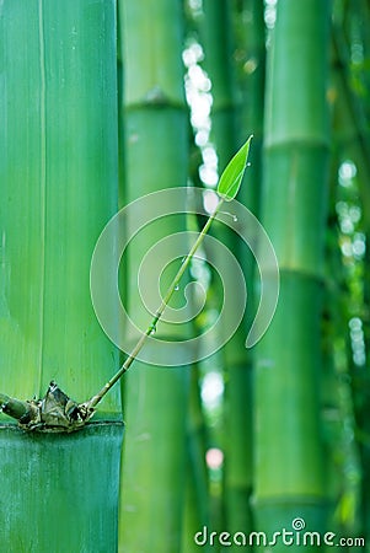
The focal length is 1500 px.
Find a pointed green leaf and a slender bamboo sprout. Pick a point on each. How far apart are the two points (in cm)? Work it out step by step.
Pointed green leaf: pixel (234, 172), depth ≈ 102.4 cm
Slender bamboo sprout: pixel (226, 194), depth ≈ 102.1 cm
Offset across the image ≈ 1.6 cm
Depth offset = 102.4 - 102.1 = 0.3 cm
Distance = √(offset across the image² + depth offset²) = √(1.6² + 0.3²) = 1.6 cm
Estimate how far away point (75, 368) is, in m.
1.065
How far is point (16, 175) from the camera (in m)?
1.086
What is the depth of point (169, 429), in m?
1.526
